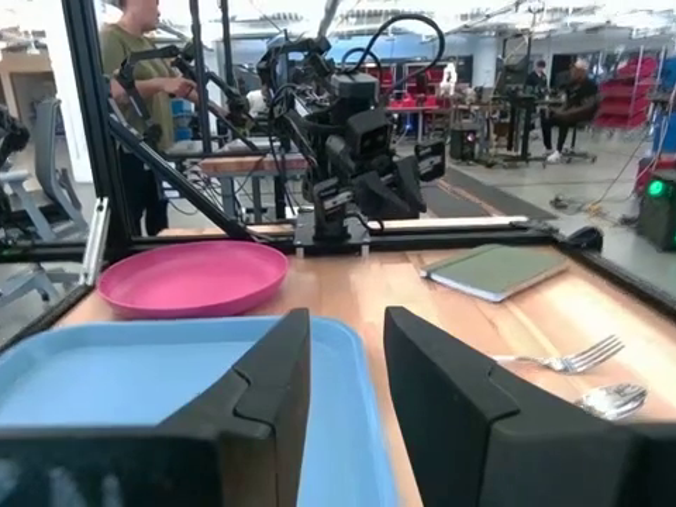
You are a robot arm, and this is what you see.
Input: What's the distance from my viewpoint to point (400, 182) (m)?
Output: approximately 0.58 m
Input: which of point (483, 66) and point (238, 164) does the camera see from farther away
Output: point (483, 66)
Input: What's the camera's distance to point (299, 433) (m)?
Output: approximately 0.08 m
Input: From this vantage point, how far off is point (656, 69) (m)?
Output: approximately 4.87 m
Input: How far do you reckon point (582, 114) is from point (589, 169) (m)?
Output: approximately 0.60 m
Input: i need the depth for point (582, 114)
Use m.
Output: approximately 5.09 m
